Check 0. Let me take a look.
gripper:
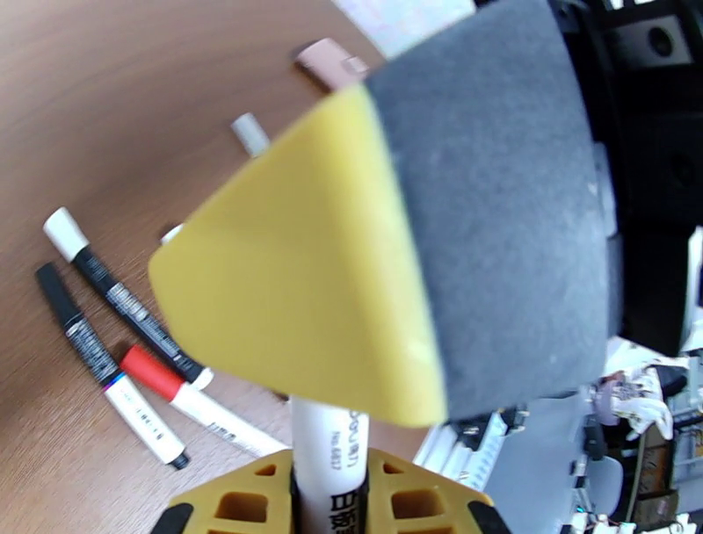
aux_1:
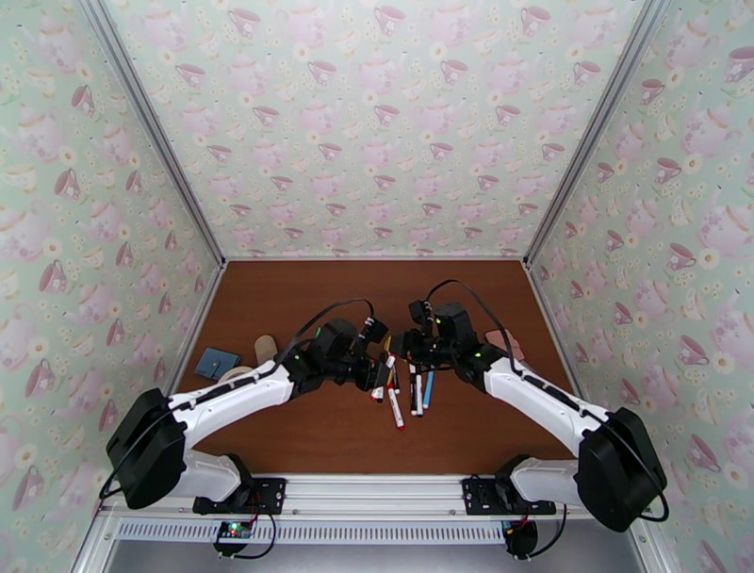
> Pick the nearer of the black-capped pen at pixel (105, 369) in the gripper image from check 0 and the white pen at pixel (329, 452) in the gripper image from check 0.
The white pen
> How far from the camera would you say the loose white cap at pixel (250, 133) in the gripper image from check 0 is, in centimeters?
28.2 centimeters
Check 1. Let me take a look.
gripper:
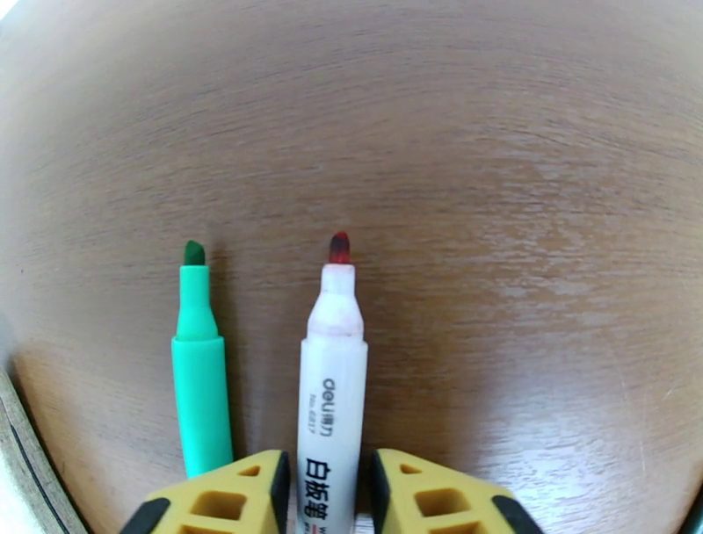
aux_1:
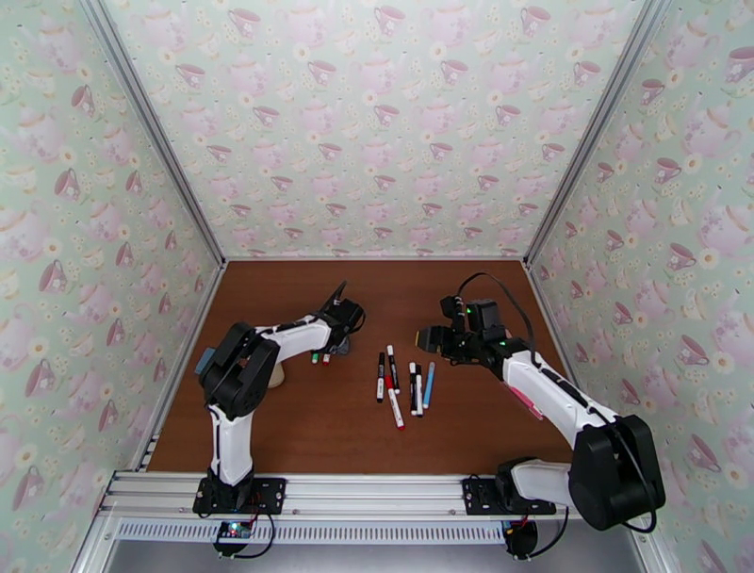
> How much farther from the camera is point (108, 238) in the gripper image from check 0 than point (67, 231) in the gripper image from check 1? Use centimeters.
8.6 centimeters
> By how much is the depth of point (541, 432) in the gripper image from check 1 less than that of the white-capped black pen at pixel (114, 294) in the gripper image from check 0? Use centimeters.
10.4 centimeters
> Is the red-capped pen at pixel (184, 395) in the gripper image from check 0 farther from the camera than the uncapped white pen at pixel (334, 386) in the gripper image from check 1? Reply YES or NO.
YES
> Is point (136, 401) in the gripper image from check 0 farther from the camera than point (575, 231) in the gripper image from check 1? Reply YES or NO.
YES
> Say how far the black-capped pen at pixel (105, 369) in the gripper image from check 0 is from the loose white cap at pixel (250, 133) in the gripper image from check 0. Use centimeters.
21.0 centimeters
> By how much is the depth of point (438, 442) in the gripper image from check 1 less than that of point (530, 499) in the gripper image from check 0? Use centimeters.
32.0 centimeters
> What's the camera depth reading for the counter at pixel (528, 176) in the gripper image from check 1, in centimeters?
8.3 centimeters
